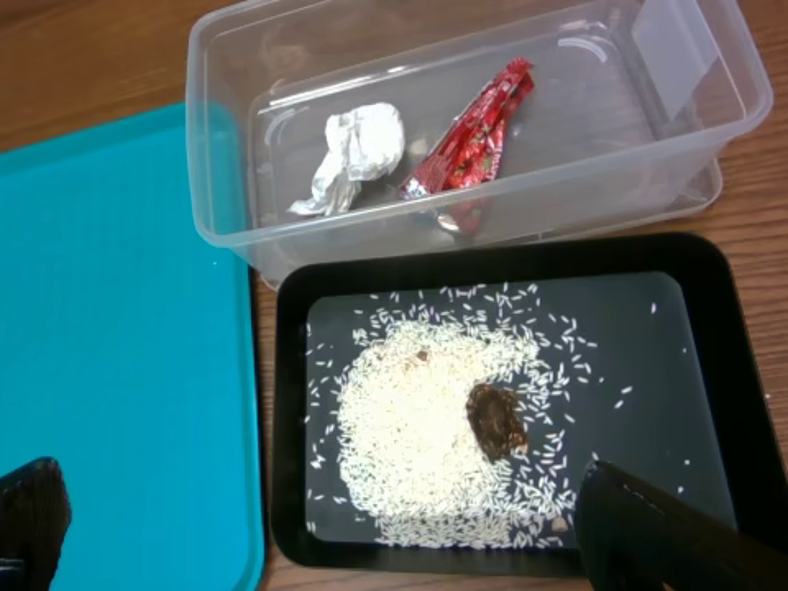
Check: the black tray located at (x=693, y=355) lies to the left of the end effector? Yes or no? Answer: no
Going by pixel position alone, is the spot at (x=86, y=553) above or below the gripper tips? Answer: below
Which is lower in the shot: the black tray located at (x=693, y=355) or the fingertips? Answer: the fingertips
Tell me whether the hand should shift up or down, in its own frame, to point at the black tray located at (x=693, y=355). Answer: down
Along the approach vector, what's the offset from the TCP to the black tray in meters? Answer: 0.207 metres
